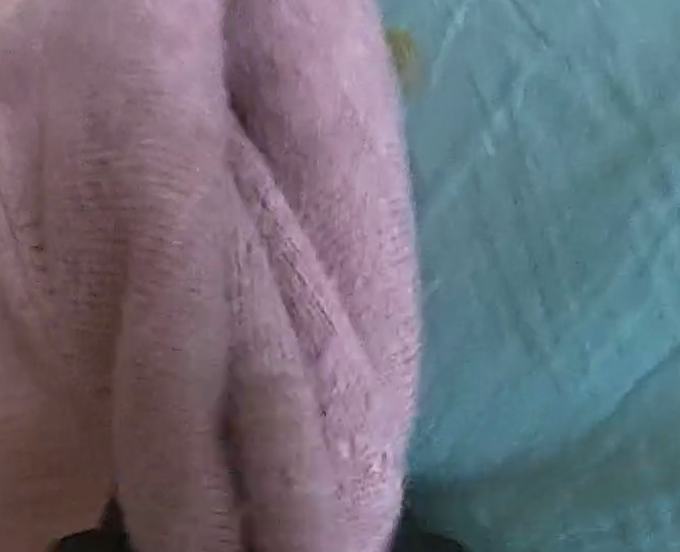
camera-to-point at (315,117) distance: 10.4 cm.
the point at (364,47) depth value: 10.9 cm.
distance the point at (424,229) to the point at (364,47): 3.4 cm.
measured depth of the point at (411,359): 9.8 cm.
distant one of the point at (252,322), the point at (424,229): The point at (424,229).
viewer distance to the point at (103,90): 9.6 cm.
